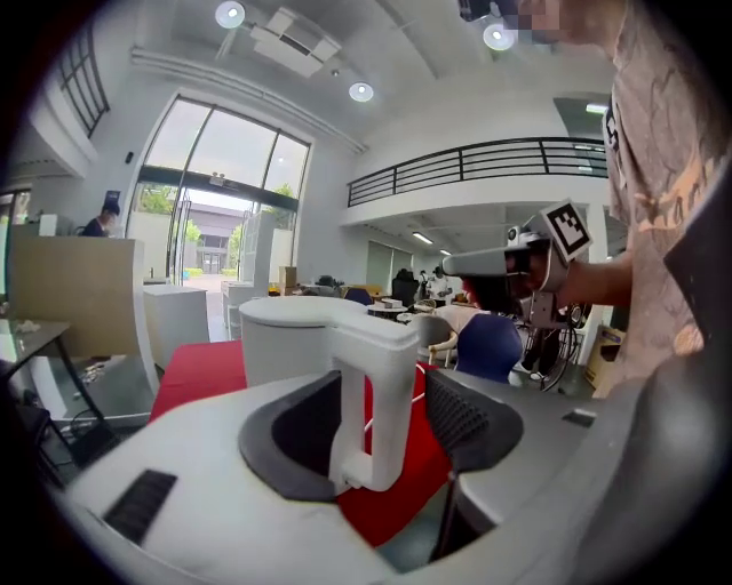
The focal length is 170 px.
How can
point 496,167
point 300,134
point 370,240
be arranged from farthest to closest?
point 370,240
point 300,134
point 496,167

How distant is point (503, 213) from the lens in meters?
2.472

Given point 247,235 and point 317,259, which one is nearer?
point 247,235

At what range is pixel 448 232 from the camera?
4450 mm

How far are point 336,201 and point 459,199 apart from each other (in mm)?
2788

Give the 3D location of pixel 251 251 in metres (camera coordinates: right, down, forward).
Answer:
(-1.880, -0.536, 2.246)

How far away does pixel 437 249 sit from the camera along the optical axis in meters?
6.239

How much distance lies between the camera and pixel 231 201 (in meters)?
2.490

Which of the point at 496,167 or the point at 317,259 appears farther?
the point at 317,259

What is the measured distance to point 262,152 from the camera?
8.392 feet

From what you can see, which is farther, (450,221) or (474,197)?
(450,221)

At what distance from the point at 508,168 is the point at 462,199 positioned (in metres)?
0.978

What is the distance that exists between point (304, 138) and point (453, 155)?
323.6cm

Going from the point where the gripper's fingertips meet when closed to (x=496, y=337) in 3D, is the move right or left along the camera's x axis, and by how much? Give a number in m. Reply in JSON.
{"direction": "right", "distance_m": 0.696}

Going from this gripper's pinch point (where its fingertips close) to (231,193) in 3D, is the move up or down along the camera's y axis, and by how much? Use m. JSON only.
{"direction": "up", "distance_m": 1.746}

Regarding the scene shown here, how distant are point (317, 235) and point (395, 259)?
3.041 metres

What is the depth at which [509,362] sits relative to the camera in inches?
30.46

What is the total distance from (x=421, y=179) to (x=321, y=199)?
2201mm

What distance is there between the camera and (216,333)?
205.2cm

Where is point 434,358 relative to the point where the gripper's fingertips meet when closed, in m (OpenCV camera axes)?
(0.302, 0.324, 0.741)

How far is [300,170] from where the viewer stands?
3.299m

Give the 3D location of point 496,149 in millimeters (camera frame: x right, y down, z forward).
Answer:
(2051, -2346, 2069)

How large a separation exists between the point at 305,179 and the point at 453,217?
329.7 centimetres

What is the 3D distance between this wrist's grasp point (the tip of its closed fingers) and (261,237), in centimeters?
276.0

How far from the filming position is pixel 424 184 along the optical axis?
2.947 m

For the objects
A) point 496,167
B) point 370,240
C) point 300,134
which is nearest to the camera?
point 496,167

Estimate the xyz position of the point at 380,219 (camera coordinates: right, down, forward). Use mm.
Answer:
(102, -1458, 3569)
